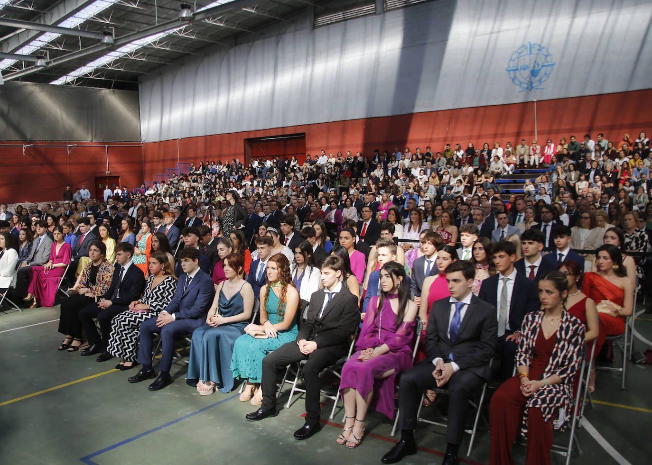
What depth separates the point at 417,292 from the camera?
17.1 ft

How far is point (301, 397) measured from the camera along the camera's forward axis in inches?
175

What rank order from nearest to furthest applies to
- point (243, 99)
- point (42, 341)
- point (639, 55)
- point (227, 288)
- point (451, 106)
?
1. point (227, 288)
2. point (42, 341)
3. point (639, 55)
4. point (451, 106)
5. point (243, 99)

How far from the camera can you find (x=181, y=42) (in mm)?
23156

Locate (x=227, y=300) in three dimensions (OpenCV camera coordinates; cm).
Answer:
(-101, 69, 484)

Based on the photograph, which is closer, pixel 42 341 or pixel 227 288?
pixel 227 288

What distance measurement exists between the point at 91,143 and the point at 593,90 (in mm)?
25146

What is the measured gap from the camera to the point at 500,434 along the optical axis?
3.05 metres

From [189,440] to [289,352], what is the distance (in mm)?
1030

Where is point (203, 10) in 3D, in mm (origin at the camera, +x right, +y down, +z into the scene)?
(-4163, -7537, 16047)

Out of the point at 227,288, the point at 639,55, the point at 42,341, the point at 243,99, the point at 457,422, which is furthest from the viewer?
the point at 243,99

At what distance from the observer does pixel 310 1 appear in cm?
1933

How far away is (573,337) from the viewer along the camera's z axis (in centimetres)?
318

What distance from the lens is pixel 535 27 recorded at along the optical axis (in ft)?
48.3

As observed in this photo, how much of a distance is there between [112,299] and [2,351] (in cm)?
171

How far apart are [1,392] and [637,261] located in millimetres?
8409

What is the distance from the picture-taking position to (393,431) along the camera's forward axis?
3.69m

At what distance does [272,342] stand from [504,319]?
6.83ft

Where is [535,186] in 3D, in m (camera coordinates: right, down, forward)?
(5.76, -1.25, 13.02)

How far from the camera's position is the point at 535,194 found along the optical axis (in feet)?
40.7

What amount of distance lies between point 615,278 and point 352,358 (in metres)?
2.64

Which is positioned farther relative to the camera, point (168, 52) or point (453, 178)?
point (168, 52)

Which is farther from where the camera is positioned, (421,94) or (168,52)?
(168,52)
